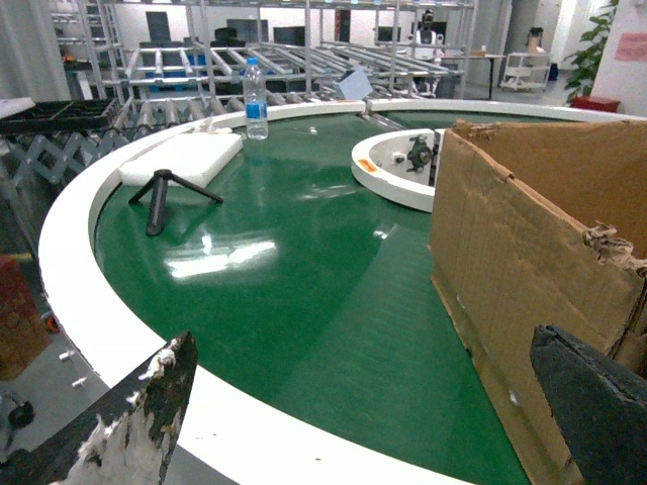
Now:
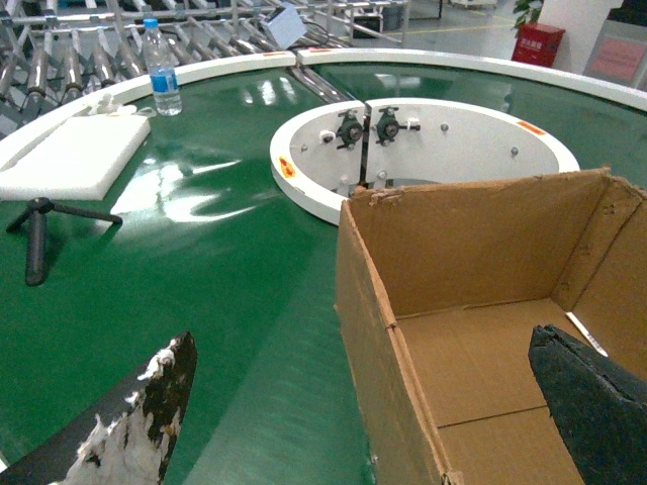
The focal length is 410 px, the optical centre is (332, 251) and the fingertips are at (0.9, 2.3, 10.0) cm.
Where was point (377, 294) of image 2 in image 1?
[492, 165]
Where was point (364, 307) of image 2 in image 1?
[472, 199]
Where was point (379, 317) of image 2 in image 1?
[497, 180]
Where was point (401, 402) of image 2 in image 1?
[528, 226]
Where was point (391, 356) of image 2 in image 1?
[513, 195]
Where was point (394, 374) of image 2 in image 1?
[517, 211]
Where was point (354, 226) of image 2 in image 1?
[460, 139]
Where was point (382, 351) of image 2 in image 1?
[499, 209]
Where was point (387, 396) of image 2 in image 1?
[506, 246]
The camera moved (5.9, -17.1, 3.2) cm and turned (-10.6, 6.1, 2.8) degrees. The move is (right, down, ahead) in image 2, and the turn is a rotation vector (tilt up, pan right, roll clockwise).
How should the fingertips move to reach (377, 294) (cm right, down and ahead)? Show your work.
Match in image 1: (492, 165)
Lens distortion: small
Without the rotation = (492, 165) rotated by (10.6, -6.1, -2.8) degrees = (445, 79)
Shift in y = 79 - 294 = -215 px
Pixels from centre = 79 - 251 = -172 px
Depth = (focal length · move down - pixels from centre · move ahead) / shift = (410 · (-17.1) - (-172) · 3.2) / (-215) = (-7011 - (-550.4)) / (-215) = -6460.6 / (-215) = 30.0 cm
Right of the camera = (x - centre x) · depth / focal length = (377 - 332) · 30.0 / 410 = 3.3 cm
Down from the camera = (y - centre y) · depth / focal length = (294 - 251) · 30.0 / 410 = 3.1 cm
Offset = (right, down, depth) - fingertips = (3.3, 3.1, 30.0) - (0.9, 2.3, 10.0) = (2.4, 0.8, 20.0) cm
Would closing now pinch that exact spot? no
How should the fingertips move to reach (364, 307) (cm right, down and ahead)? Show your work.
Match in image 1: (472, 199)
Lens distortion: small
Without the rotation = (472, 199) rotated by (10.6, -6.1, -2.8) degrees = (425, 116)
Shift in y = 116 - 307 = -191 px
Pixels from centre = 116 - 251 = -135 px
Depth = (focal length · move down - pixels from centre · move ahead) / shift = (410 · (-17.1) - (-135) · 3.2) / (-191) = (-7011 - (-432)) / (-191) = -6579 / (-191) = 34.4 cm
Right of the camera = (x - centre x) · depth / focal length = (364 - 332) · 34.4 / 410 = 2.7 cm
Down from the camera = (y - centre y) · depth / focal length = (307 - 251) · 34.4 / 410 = 4.7 cm
Offset = (right, down, depth) - fingertips = (2.7, 4.7, 34.4) - (0.9, 2.3, 10.0) = (1.8, 2.4, 24.4) cm
Would closing now pinch that exact spot? no
